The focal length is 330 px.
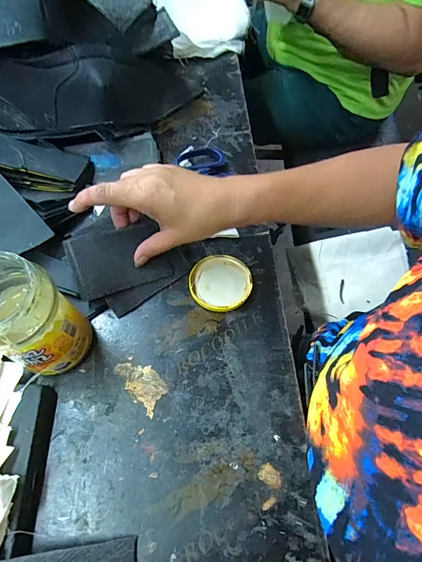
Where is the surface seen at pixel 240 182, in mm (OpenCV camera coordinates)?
(30, -96, 349)

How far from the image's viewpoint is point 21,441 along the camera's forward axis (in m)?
0.30

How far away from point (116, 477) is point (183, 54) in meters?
0.63

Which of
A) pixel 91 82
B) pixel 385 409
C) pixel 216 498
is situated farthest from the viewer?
pixel 91 82

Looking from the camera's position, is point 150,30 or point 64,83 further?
point 150,30

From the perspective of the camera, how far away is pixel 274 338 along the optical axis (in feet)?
1.20

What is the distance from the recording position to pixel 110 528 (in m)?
0.28

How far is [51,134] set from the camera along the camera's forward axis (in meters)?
0.46

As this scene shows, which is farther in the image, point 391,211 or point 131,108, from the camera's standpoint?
point 131,108

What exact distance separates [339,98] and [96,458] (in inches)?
31.06

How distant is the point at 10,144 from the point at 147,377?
32.0 centimetres

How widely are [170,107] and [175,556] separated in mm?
567

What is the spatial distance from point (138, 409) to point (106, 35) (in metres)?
0.46

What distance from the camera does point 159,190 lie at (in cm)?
32.5

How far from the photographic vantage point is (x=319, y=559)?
26.7cm

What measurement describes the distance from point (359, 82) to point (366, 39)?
15.0 centimetres

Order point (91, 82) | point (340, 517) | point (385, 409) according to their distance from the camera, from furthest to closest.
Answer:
point (91, 82) → point (340, 517) → point (385, 409)

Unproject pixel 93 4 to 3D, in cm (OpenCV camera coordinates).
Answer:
(-12.8, -29.9, 40.4)

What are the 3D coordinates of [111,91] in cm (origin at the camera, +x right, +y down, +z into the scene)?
(-12.8, -23.9, 45.8)

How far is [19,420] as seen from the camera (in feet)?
0.99

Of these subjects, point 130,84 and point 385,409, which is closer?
point 385,409

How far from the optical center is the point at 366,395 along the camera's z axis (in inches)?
8.62

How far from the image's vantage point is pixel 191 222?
1.104 ft
